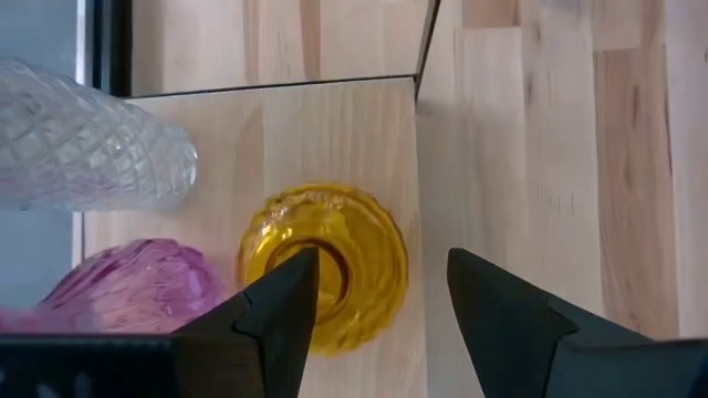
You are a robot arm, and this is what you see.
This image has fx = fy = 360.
Tell me how to nudge the arm so it's aiming right at the amber vase near x=365, y=275. Give it in cm. Answer: left 0.7, then down 0.7
Tell me how to nudge the arm so it's aiming right at the pink vase near x=132, y=289. Give it in cm. Answer: left 10.0, then down 2.6
how far is the pink vase near x=132, y=289 in front of gripper along the direction its pointing
Give it in cm. Answer: 2.5
